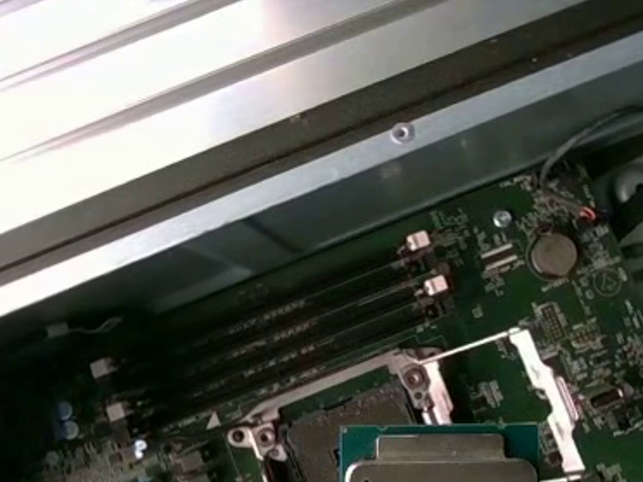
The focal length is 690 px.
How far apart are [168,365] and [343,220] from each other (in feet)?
0.36

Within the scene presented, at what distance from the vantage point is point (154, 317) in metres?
0.32

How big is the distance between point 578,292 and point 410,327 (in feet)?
0.25

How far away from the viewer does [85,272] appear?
17.0 centimetres

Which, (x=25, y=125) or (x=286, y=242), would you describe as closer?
(x=286, y=242)

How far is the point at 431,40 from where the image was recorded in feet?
1.05

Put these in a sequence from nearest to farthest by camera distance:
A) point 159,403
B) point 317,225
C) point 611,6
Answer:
1. point 611,6
2. point 317,225
3. point 159,403

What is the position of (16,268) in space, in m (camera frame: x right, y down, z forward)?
(-0.072, 0.007, 0.171)

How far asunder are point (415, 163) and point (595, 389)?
0.14m

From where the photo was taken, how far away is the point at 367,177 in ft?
0.71

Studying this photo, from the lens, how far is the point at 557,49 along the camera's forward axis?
6.34 inches

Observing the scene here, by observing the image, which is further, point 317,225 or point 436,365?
point 436,365

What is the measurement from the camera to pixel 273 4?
1.104ft

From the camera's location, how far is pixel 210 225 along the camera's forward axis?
0.17 metres

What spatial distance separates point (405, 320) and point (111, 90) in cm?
17.9

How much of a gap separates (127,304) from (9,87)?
0.14 m

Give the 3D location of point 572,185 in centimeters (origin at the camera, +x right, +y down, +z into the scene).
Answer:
(11.4, -2.5, 29.9)

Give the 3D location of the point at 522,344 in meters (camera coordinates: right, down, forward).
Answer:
(0.080, 0.041, 0.264)

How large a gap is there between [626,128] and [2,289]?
250 millimetres

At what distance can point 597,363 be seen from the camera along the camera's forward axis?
0.948 feet

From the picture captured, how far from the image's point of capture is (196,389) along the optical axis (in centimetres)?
31.2

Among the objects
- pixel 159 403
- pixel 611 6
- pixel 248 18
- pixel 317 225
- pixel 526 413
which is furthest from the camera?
pixel 248 18

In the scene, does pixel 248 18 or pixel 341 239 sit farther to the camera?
pixel 248 18
